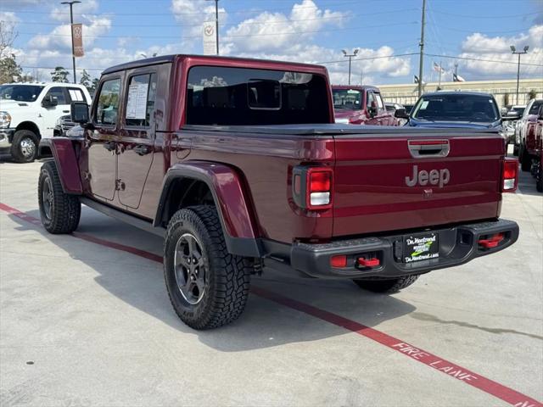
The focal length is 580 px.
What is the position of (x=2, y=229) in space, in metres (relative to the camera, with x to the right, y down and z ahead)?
(-3.35, 0.32, 7.28)

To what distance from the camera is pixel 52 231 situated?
6879 mm

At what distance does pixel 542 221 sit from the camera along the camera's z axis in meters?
8.25

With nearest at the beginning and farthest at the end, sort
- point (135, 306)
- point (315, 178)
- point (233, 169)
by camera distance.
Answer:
1. point (315, 178)
2. point (233, 169)
3. point (135, 306)

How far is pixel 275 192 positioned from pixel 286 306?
59.7 inches

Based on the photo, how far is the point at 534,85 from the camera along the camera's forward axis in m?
77.8

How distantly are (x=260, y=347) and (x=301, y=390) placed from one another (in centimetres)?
64

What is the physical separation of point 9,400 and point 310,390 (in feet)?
5.27

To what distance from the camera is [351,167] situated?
329 cm

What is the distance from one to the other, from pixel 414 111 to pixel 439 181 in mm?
8174

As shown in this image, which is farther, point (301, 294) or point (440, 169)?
point (301, 294)

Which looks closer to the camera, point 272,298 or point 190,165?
point 190,165

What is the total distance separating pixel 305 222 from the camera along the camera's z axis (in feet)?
10.6

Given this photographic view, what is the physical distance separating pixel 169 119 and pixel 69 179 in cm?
235

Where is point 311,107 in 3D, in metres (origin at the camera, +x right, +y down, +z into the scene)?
(0.39, -0.92, 5.60)

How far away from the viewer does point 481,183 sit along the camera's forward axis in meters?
3.93

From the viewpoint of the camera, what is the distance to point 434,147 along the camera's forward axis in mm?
3594

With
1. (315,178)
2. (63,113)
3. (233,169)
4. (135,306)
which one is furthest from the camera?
(63,113)

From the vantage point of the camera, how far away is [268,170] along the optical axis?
341 centimetres

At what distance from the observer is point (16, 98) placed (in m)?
15.1

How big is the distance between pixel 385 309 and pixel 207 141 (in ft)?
6.36

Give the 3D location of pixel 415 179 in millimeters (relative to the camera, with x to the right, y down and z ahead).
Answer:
(879, -148, 3564)

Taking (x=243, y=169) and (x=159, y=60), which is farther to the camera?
(x=159, y=60)
